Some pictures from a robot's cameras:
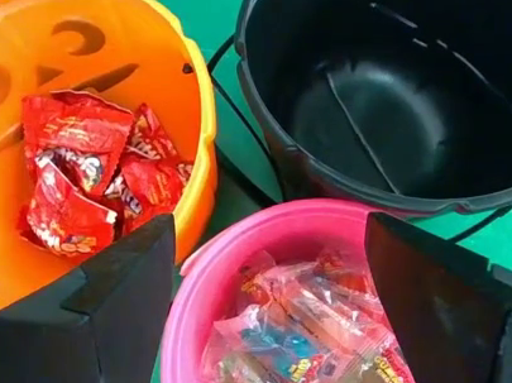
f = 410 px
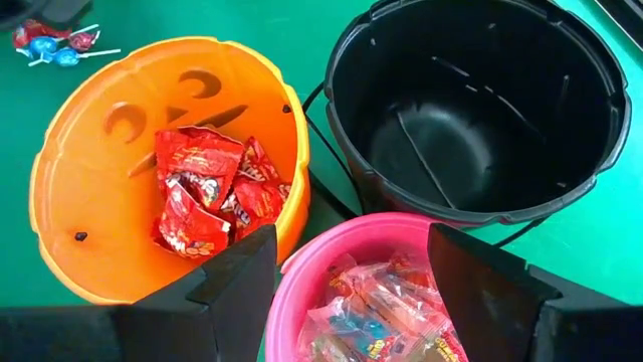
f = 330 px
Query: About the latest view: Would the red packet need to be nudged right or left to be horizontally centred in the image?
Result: Right
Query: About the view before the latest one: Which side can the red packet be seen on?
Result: Left
